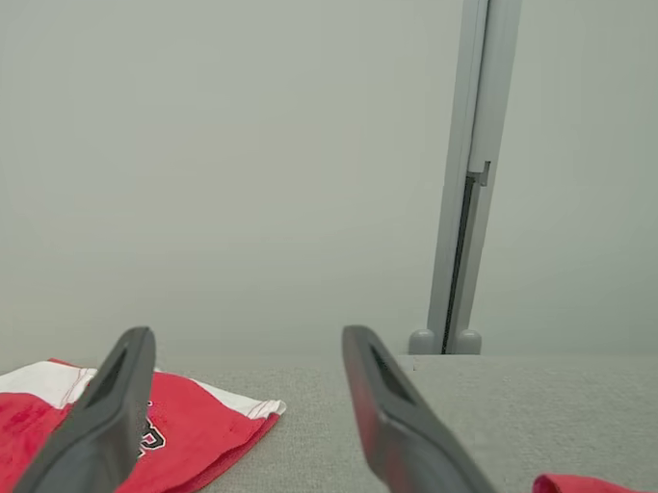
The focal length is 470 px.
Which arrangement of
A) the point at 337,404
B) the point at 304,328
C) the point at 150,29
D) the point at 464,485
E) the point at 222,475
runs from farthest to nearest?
the point at 304,328 → the point at 150,29 → the point at 337,404 → the point at 222,475 → the point at 464,485

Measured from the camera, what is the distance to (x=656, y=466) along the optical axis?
309 millimetres

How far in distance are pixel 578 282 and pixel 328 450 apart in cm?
62.1

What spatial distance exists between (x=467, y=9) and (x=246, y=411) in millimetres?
595

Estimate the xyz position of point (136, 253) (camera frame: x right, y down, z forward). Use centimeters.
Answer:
(-30.5, 1.0, 72.5)

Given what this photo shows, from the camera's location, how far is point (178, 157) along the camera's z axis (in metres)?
0.69

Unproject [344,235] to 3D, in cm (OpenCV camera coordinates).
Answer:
(2.3, -1.5, 74.5)

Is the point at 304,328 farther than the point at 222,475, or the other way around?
the point at 304,328

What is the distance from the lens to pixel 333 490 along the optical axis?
0.897 ft

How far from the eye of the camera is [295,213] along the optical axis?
0.73 m

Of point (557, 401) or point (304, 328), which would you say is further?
point (304, 328)

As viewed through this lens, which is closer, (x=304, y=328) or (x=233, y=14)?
(x=233, y=14)

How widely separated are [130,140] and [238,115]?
0.531 feet

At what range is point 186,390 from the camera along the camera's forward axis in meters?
0.33

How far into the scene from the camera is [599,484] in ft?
0.73

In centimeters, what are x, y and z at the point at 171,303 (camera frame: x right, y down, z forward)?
(-26.0, 9.4, 75.3)

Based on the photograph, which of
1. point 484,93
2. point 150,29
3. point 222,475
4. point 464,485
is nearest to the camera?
point 464,485

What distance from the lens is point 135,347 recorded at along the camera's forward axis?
3.55 inches

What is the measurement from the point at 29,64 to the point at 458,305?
73.7cm

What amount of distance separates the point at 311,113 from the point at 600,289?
1.726ft

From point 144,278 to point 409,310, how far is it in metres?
0.43

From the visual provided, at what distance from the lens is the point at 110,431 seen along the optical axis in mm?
71

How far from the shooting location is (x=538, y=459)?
309 mm
